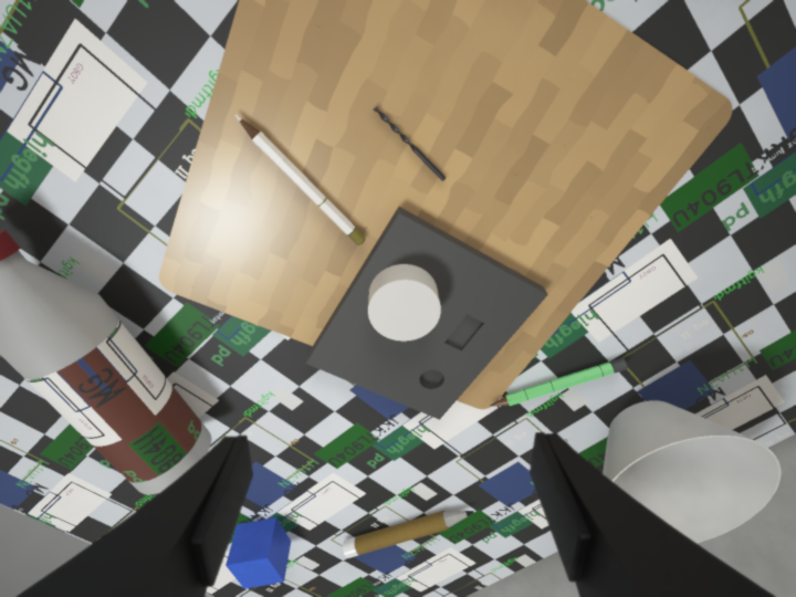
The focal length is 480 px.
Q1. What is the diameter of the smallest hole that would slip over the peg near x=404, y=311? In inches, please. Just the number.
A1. 2

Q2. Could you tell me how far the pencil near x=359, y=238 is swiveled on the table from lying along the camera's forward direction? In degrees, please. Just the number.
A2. 39

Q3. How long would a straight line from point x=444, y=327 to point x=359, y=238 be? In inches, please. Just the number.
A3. 4

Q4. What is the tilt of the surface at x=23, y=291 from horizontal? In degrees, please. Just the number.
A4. 51

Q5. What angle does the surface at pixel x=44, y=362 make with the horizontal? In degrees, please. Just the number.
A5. 13

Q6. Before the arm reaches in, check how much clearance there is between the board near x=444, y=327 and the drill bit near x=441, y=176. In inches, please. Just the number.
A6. 1

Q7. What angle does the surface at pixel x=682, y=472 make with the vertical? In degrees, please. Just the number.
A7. 27

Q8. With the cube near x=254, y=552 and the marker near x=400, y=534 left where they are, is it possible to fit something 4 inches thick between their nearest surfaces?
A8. No.

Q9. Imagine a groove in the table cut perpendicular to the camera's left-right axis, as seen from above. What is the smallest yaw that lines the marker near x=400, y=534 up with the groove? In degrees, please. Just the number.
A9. 68

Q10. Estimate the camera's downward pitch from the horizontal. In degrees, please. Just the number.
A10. 59

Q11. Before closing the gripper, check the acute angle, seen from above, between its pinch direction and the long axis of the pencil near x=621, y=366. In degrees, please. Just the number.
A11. 23

